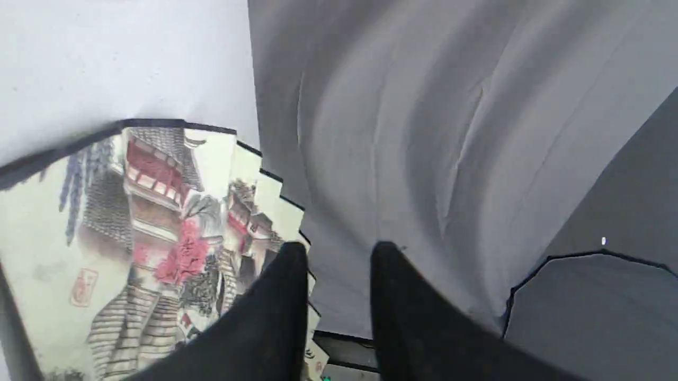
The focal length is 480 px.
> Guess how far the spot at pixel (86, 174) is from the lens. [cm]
I'd say 18.2cm.
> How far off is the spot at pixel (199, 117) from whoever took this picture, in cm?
Maybe 28.9cm.
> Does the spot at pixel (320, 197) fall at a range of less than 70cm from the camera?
No
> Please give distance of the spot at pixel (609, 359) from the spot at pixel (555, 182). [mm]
Roughly 961mm.
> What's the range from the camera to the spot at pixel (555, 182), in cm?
Roughly 158.0cm.
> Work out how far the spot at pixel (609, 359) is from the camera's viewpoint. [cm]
200.2cm or so.
